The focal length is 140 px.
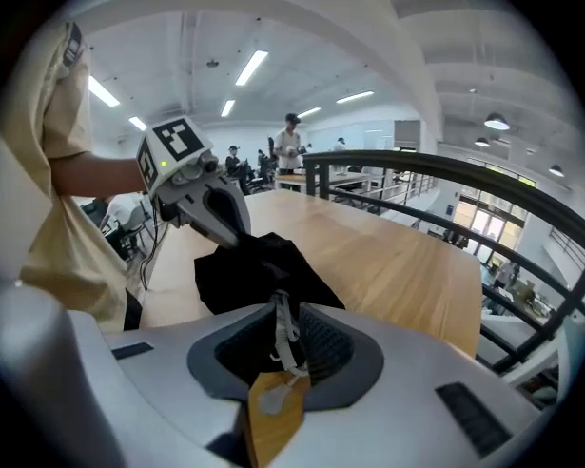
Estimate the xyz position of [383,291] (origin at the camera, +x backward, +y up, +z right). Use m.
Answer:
(-0.235, -0.109, 0.173)

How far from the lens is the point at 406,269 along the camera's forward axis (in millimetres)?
275

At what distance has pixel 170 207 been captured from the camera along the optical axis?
0.470 feet

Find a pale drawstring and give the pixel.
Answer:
[282,336]

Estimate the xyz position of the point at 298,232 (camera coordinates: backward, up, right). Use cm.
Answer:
(-46.3, 0.5, 1.9)

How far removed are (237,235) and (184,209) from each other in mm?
75

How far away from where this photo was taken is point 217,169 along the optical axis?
0.182 m

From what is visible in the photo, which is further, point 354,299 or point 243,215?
point 354,299

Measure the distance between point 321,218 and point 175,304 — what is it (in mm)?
520

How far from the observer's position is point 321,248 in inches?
14.80

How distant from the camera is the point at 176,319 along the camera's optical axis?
0.194m

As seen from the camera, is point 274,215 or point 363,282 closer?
point 363,282

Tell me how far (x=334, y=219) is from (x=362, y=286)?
32.7cm

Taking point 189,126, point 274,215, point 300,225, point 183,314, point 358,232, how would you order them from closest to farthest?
point 189,126, point 183,314, point 358,232, point 300,225, point 274,215

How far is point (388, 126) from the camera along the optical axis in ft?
10.771

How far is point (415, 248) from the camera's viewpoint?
335 millimetres

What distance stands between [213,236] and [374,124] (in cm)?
560.5

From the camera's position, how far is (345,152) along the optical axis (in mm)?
668
